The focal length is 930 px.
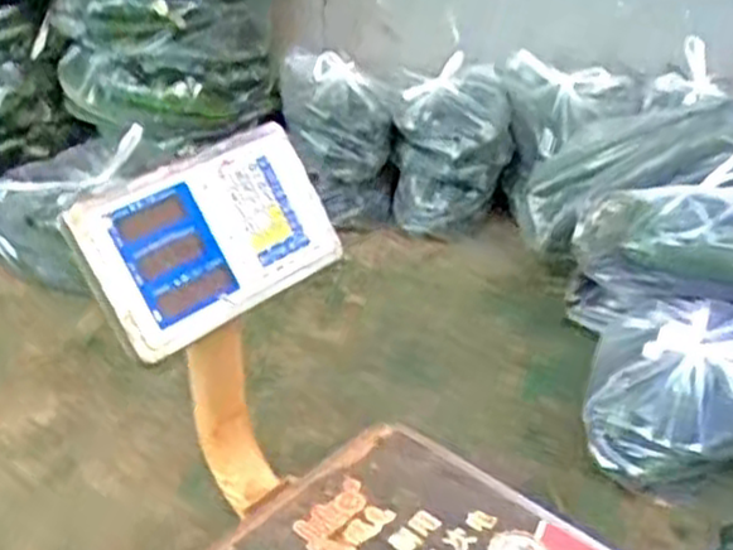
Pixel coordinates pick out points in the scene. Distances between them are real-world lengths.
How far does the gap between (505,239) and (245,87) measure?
466 millimetres

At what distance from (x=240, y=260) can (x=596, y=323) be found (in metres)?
0.582

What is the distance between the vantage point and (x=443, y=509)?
898 millimetres

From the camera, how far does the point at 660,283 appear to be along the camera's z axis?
1149 mm

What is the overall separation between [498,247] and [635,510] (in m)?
0.504

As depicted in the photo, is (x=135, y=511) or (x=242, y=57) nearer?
(x=135, y=511)

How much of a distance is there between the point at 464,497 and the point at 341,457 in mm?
133

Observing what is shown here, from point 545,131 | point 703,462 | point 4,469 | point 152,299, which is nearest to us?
point 152,299

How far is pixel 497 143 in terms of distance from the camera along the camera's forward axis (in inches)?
53.60

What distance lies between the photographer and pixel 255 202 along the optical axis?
84.3 centimetres

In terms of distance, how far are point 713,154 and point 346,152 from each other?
0.506 meters

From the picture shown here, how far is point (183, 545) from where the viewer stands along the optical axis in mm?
947

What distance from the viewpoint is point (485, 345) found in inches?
49.90

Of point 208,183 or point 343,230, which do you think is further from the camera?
point 343,230

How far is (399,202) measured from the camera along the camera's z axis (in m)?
1.426

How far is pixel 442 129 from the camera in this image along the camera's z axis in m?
1.349

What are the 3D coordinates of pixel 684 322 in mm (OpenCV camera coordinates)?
(350, 52, 1037)

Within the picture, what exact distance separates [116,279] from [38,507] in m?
0.408

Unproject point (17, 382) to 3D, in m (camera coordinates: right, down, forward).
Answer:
(-0.447, 0.138, 1.172)

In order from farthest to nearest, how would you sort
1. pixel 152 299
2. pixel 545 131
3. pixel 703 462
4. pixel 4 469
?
1. pixel 545 131
2. pixel 4 469
3. pixel 703 462
4. pixel 152 299

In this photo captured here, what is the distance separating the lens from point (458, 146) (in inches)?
53.21

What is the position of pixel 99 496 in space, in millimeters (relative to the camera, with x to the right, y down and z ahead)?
(-299, 248, 1029)

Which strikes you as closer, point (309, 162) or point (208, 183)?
point (208, 183)
